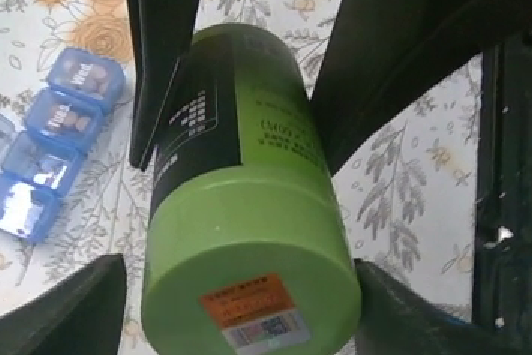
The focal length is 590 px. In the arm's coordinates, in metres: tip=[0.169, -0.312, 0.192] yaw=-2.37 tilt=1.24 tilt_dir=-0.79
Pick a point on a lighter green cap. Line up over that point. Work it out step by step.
Lighter green cap: pixel (248, 288)
Spot straight below the gripper: (237, 272)
Gap right in the picture ≈ 0.002 m
Gap up in the picture ≈ -0.009 m
Picture right, in the arm's axes = (cos(yaw), sin(yaw)) = (cos(-2.37), sin(-2.37)) = (-0.717, -0.697)
Picture up, in the arm's axes = (-sin(yaw), cos(yaw)) = (0.697, -0.717)
Move = gap right * picture right + gap up * picture up = 0.002 * (-0.717, -0.697) + (-0.009) * (0.697, -0.717) = (-0.008, 0.005) m
Target = tip + move = (0.169, -0.312) + (-0.008, 0.005) = (0.161, -0.307) m
Distance to move = sqrt((-0.008)^2 + 0.005^2) = 0.009 m
Lined up before the move (within 0.02 m)? 0.009 < 0.02, so yes
